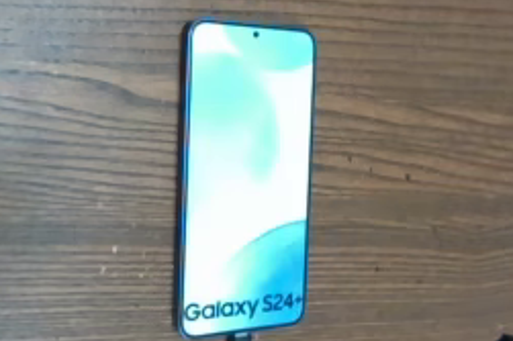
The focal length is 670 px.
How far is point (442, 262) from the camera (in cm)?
41.7
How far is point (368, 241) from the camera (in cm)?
38.9
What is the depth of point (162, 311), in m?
0.331
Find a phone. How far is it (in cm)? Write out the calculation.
Position in the image: (248, 76)
Endpoints: (240, 331), (251, 25)
Span in the image = √((251 - 240)² + (331 - 25)²) = 306 px
Physical span ≈ 15.6 cm
Distance = focal length × physical span / span in the image = 670 × 15.6 / 306 = 34.2 cm
